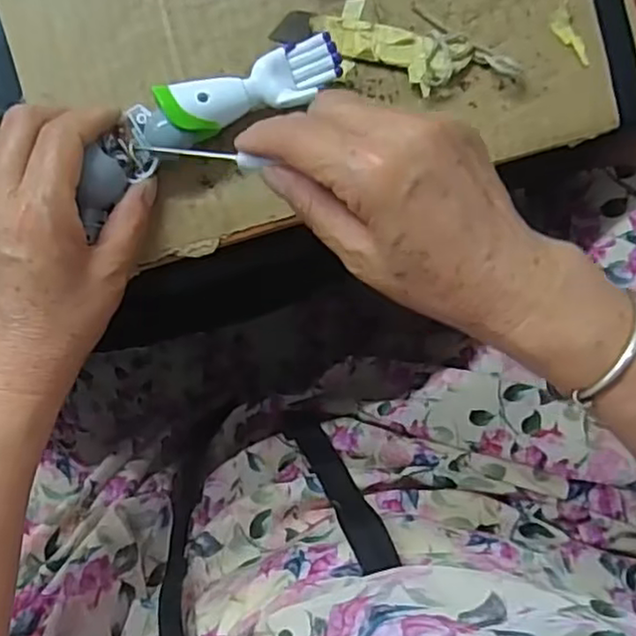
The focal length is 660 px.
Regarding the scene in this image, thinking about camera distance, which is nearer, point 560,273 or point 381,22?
point 560,273

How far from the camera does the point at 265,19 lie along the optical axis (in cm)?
34.6

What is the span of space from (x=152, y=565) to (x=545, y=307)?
0.295m

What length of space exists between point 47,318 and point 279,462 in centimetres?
25.4

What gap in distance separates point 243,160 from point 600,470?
0.941ft

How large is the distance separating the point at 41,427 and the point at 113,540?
141 millimetres

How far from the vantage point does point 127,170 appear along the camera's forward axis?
12.63 inches

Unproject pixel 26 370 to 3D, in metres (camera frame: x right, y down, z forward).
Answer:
(-0.129, 0.023, 0.284)

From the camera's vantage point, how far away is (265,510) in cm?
42.4

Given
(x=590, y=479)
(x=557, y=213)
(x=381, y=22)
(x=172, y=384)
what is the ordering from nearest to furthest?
1. (x=381, y=22)
2. (x=590, y=479)
3. (x=557, y=213)
4. (x=172, y=384)

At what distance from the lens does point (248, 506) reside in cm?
42.3

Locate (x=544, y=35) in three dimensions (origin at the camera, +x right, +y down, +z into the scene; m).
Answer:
(0.118, -0.148, 0.357)

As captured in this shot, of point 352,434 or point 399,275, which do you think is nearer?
point 399,275

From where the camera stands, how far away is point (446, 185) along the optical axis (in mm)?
248

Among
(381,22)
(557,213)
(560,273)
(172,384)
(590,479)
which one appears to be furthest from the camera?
(172,384)

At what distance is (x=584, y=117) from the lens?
0.363m

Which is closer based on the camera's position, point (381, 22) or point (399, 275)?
point (399, 275)

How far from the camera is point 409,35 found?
0.348 m

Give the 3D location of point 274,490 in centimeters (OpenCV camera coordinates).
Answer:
(-2.8, 11.2, 42.7)

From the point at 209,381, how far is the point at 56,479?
0.254 m

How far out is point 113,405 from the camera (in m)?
0.544

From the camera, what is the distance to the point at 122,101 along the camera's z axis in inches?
13.23

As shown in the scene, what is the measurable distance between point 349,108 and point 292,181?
0.037 meters
